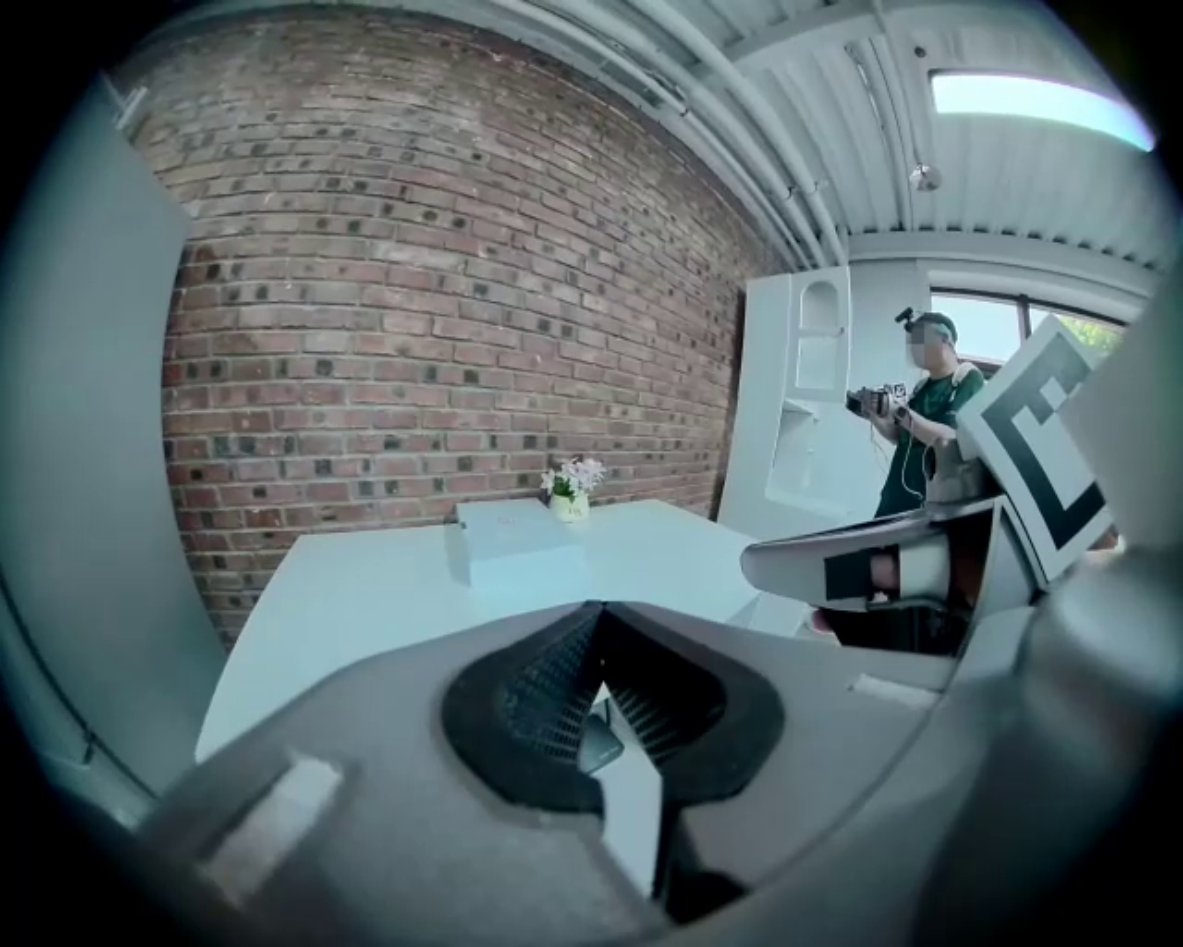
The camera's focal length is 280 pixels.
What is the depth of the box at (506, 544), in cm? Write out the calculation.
Actual size ~ 23.3 cm
Opposite edges: (464, 546), (578, 542)
Size in pixels = sqrt((578 - 464)**2 + (546 - 542)**2) = 114 px
Distance = focal length * actual size / size in pixels = 280 * 23.3 / 114 = 57.2 cm
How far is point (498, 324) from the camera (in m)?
0.686
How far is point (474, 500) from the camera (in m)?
0.757
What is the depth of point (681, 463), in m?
1.275
